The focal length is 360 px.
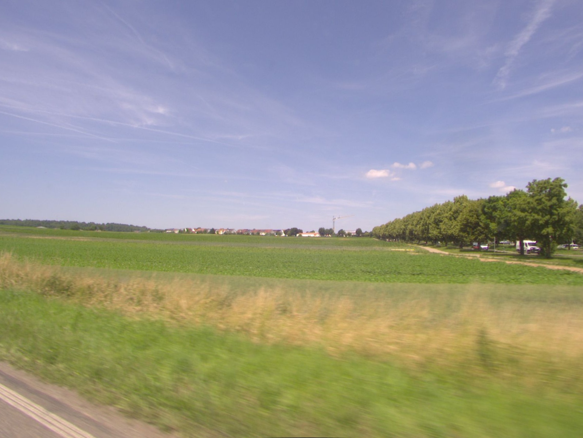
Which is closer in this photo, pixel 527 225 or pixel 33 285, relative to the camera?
pixel 33 285

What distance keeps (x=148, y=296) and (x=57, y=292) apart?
221 centimetres

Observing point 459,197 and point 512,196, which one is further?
point 459,197

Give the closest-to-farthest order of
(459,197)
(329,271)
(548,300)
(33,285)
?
1. (33,285)
2. (548,300)
3. (329,271)
4. (459,197)

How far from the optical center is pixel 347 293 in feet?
45.3

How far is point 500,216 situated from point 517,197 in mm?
4837

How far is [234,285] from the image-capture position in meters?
16.1

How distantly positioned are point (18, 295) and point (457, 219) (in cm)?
8042

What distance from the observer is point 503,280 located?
65.5 ft

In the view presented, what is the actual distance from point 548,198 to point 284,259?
31.2m

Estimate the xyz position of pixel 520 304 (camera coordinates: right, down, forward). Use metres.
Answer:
(7.64, 2.73, 11.59)

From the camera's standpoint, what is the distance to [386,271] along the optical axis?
27.8 metres

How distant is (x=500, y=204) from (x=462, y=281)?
1450 inches

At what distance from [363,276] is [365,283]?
5692mm

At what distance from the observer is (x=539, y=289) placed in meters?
14.7

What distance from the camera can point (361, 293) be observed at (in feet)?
44.1

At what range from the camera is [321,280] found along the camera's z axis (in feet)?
68.9

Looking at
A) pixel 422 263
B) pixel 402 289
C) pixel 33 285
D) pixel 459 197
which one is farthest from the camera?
pixel 459 197

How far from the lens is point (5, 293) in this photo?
7.95 metres

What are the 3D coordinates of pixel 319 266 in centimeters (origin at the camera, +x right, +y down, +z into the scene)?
(258, 422, 3286)

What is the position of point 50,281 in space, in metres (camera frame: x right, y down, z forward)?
(-6.11, 1.53, 9.31)

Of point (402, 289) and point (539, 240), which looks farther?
point (539, 240)

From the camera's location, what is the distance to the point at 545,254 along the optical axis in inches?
1840
